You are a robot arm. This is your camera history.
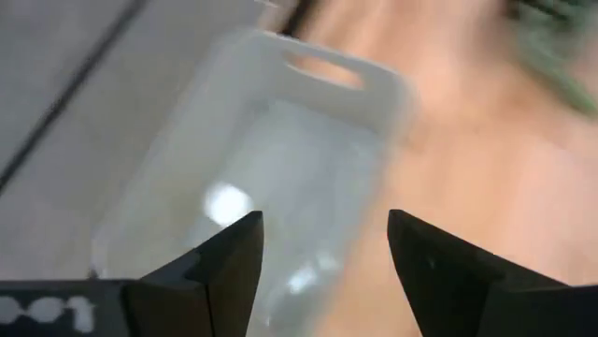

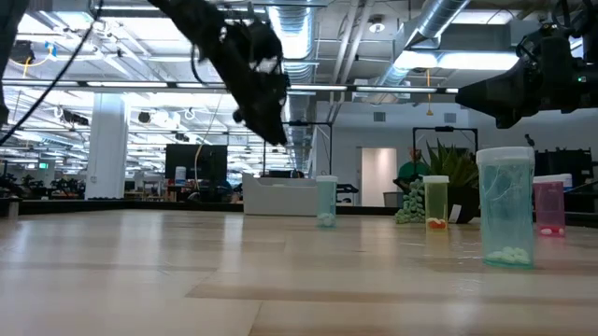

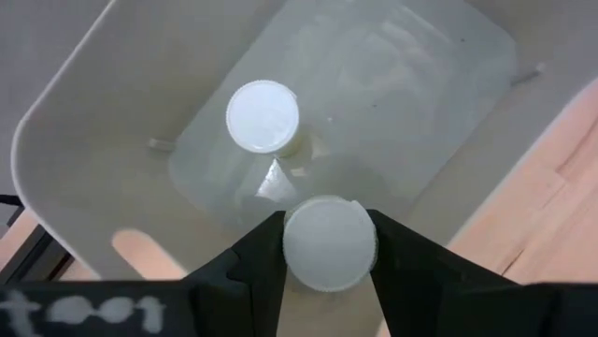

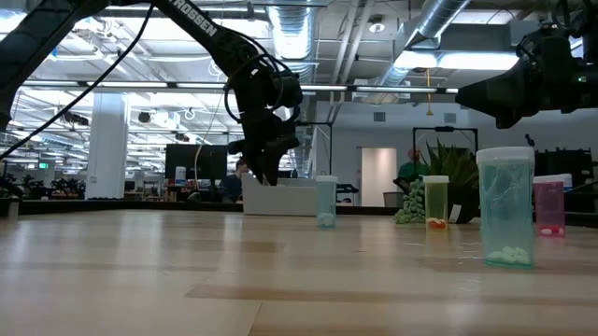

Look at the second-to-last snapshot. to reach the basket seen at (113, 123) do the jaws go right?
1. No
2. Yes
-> 1. No
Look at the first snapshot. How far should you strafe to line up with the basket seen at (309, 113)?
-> 0.4 cm left
